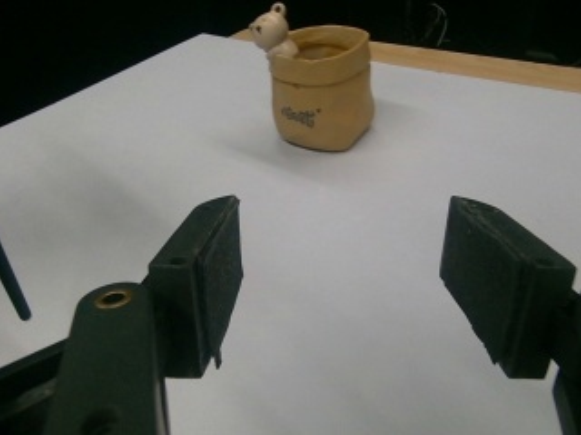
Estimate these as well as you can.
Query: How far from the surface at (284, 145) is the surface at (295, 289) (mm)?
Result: The distance is about 154 millimetres.
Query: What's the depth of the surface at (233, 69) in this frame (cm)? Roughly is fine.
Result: Depth: 49 centimetres.
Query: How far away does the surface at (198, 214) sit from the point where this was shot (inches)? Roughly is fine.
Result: The depth is 4 inches.
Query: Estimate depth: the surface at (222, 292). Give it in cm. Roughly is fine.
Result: 9 centimetres.
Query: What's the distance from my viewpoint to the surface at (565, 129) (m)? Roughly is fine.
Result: It's about 0.28 metres away.
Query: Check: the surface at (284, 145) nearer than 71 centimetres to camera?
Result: Yes
